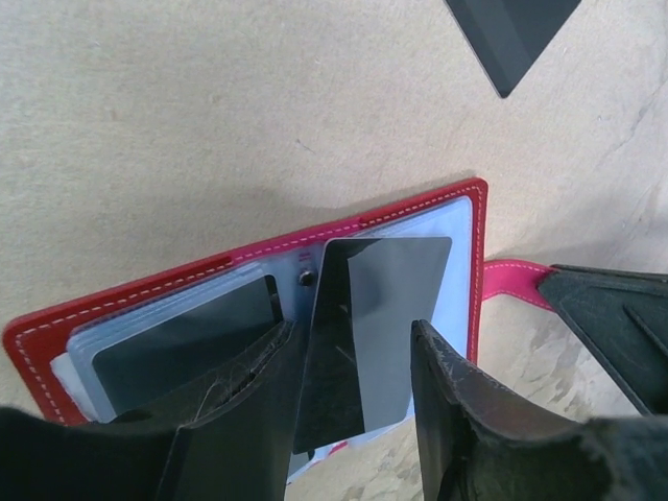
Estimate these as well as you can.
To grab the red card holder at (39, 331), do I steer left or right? left
